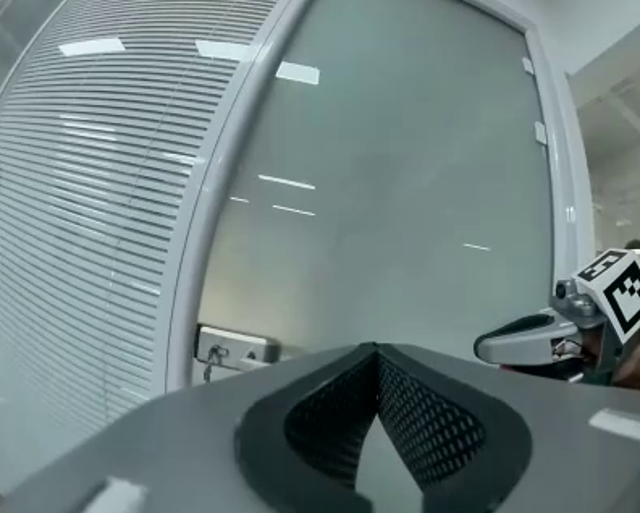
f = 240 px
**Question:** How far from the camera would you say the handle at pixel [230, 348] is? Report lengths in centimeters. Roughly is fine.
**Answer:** About 48cm from the camera.

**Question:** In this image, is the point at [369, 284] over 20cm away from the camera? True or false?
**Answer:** true

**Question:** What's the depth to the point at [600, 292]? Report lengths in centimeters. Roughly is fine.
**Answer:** 13cm.

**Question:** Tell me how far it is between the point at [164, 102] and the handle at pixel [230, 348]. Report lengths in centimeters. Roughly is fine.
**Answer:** Roughly 56cm.

